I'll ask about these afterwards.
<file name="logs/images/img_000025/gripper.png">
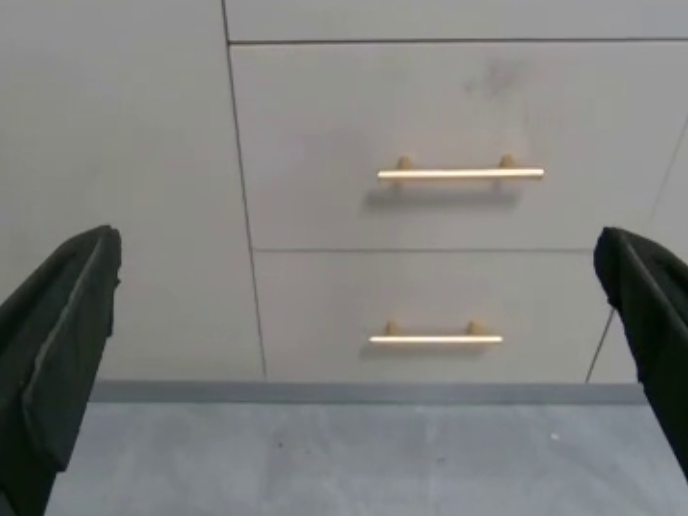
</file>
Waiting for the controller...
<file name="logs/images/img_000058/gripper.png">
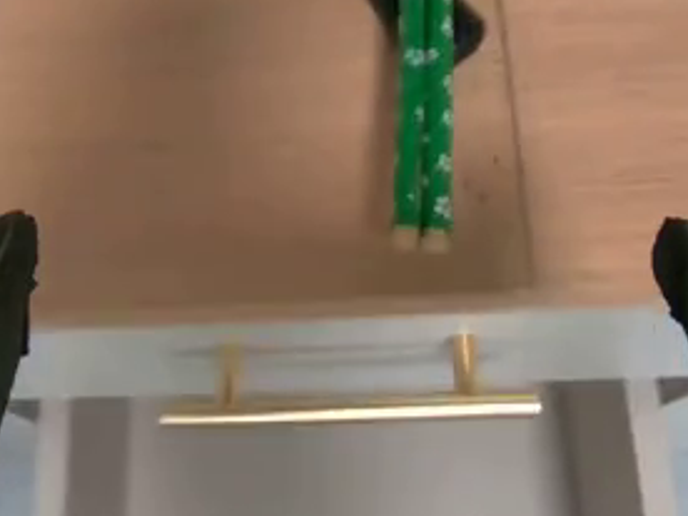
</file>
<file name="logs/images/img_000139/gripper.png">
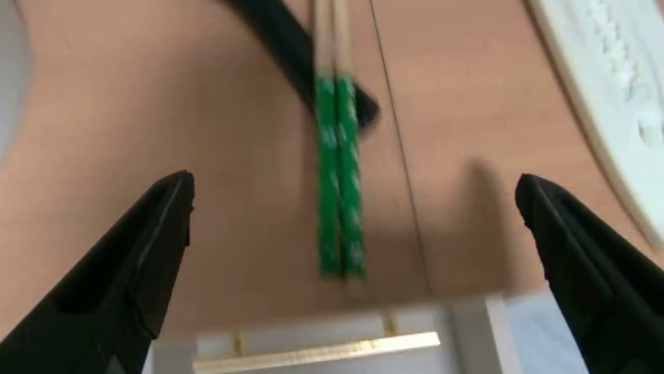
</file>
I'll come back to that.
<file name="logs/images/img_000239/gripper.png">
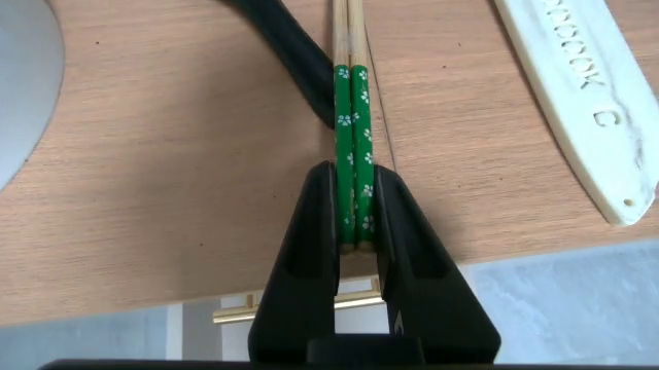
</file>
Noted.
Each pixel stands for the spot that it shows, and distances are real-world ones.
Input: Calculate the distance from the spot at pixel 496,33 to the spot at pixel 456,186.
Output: distance from the spot at pixel 496,33 to the spot at pixel 456,186 is roughly 91 mm
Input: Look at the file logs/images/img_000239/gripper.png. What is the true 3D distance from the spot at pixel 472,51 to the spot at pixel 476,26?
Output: The Euclidean distance from the spot at pixel 472,51 to the spot at pixel 476,26 measures 15 mm.
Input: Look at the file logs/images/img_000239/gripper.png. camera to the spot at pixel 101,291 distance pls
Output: By my estimate, the spot at pixel 101,291 is 144 mm from the camera.
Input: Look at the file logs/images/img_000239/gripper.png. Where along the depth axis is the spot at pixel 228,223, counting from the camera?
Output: Looking through the camera, the spot at pixel 228,223 is about 148 mm away.
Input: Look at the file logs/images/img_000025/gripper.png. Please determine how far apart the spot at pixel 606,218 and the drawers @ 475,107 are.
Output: The distance separating the spot at pixel 606,218 and the drawers @ 475,107 is roughly 208 mm.
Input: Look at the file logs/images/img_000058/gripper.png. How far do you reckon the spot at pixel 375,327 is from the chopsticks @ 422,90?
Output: A straight line from the spot at pixel 375,327 to the chopsticks @ 422,90 would be 67 mm long.
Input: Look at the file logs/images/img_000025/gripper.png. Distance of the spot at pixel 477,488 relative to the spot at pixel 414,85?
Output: The straight-line distance between the spot at pixel 414,85 and the spot at pixel 477,488 is 497 mm.
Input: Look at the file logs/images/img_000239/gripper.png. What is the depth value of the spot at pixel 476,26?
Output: The distance between the lens and the spot at pixel 476,26 is 180 mm.
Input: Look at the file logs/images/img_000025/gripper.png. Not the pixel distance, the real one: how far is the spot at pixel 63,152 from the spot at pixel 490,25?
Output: From the spot at pixel 63,152 to the spot at pixel 490,25 it is 410 mm.
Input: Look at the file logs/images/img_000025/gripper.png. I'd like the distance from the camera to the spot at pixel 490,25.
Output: The camera is separated from the spot at pixel 490,25 by 533 mm.
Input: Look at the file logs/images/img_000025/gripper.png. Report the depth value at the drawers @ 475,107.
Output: The distance between the lens and the drawers @ 475,107 is 582 mm.
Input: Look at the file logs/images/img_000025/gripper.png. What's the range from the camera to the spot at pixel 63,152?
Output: The depth of the spot at pixel 63,152 is 593 mm.
